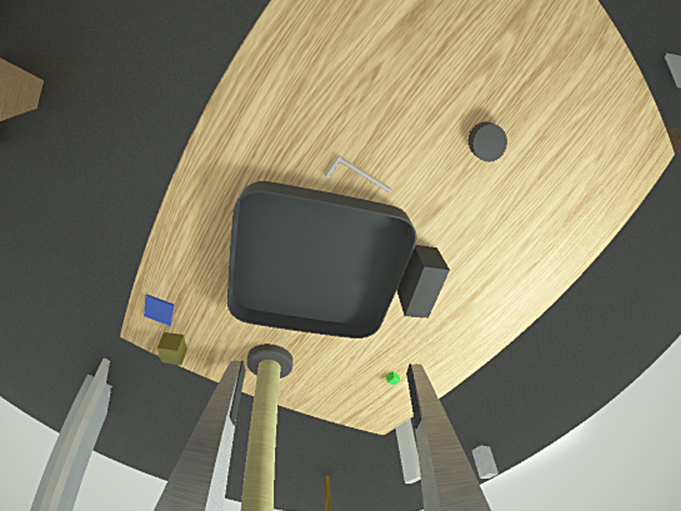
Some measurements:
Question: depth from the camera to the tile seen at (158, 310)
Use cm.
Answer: 53.2 centimeters

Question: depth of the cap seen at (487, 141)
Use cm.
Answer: 39.7 centimeters

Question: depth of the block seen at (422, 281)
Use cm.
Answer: 46.0 centimeters

